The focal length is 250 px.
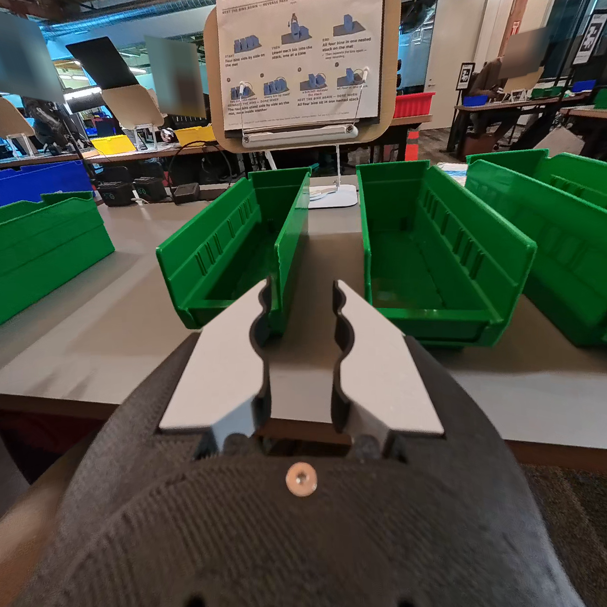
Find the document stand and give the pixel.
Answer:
(302,137)

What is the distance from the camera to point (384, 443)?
6.4 cm

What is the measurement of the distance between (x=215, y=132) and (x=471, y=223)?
0.494 m

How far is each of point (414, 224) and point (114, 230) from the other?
62.1 centimetres

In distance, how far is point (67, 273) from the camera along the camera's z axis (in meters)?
0.385

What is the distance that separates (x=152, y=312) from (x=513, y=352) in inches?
14.93

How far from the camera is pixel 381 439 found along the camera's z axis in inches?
2.52

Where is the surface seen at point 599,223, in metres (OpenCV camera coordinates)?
(0.221, -0.060, 0.190)

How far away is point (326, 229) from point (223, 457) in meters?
0.446

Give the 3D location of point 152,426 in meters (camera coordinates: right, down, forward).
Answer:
(-0.037, 0.030, 0.063)

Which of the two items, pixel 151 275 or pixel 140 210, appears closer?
pixel 151 275

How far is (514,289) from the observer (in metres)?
0.170

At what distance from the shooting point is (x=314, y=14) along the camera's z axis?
424 mm

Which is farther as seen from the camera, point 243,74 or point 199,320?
point 243,74

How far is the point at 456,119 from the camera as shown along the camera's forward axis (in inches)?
157.18

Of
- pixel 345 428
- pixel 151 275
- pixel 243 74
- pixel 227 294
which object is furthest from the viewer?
pixel 243 74

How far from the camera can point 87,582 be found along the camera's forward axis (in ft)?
0.125

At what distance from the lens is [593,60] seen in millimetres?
2225
